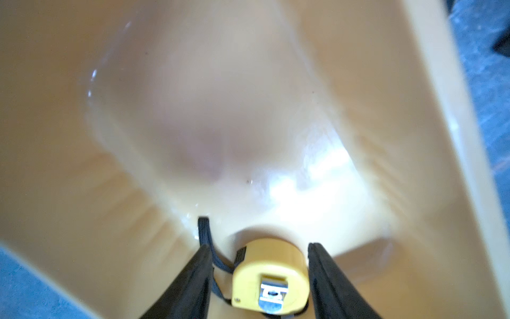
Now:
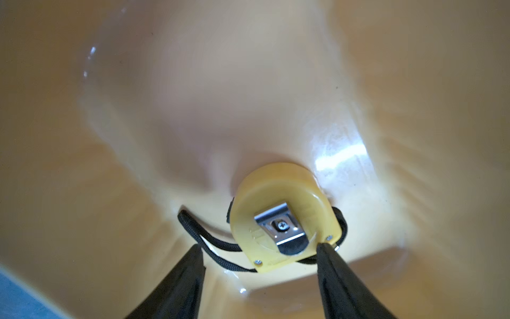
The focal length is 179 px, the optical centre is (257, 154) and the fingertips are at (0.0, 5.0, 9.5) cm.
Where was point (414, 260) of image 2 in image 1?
[399, 249]
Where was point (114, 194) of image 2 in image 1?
[118, 198]
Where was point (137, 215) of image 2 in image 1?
[141, 217]
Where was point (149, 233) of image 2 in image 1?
[151, 233]
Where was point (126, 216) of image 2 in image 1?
[130, 217]
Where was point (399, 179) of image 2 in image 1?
[377, 174]
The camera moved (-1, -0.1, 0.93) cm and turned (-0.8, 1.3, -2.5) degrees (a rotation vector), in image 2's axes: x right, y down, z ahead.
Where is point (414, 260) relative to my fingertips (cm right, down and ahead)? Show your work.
Match in image 1: (399, 249)
Lens distortion: small
Without the rotation = (399, 249) rotated by (0.8, -1.3, 2.5) degrees = (387, 250)
Shift in x = 387 - 414 = -27 px
Pixels from centre = 387 - 257 = 130 px
Depth = (focal length * move right - pixels from centre * move ahead) / shift = (179 * (-1) - 130 * 0.93) / (-27) = (-179 - 120.9) / (-27) = -299.9 / (-27) = 11.1 cm
Right of the camera ≈ 9.8 cm
Down from the camera ≈ 6.2 cm
Offset = (right, down, depth) - fingertips = (9.8, 6.2, 11.1) - (0.0, 5.0, 9.5) = (9.8, 1.2, 1.6) cm
Would the fingertips close on that exact spot? no
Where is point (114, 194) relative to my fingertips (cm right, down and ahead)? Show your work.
Match in image 1: (118, 198)
Lens distortion: small
Without the rotation = (118, 198) rotated by (0.8, -1.3, 2.5) degrees = (110, 190)
Shift in x = 110 - 114 = -4 px, too small to triangulate
Estimated depth ≈ 10.6 cm
Right of the camera = (x - centre x) * depth / focal length = (114 - 257) * 10.6 / 179 = -8.5 cm
Down from the camera = (y - centre y) * depth / focal length = (194 - 154) * 10.6 / 179 = 2.4 cm
Offset = (right, down, depth) - fingertips = (-8.5, 2.4, 10.6) - (0.0, 5.0, 9.5) = (-8.5, -2.6, 1.1) cm
Would the fingertips close on that exact spot? no
